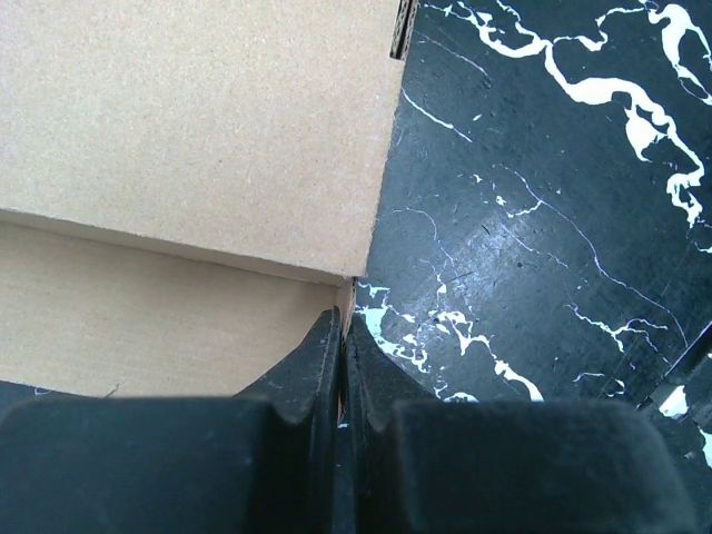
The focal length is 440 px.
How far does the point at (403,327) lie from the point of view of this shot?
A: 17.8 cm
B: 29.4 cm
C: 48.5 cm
A

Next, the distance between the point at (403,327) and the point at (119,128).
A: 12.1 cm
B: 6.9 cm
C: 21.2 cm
A

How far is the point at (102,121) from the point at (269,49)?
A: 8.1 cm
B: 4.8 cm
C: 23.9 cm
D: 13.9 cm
B

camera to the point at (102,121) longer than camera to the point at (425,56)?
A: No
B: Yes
A

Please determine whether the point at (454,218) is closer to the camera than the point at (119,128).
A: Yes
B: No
B

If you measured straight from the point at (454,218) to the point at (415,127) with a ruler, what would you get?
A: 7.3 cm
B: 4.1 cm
B

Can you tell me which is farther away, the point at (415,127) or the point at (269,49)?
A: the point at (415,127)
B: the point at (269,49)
A

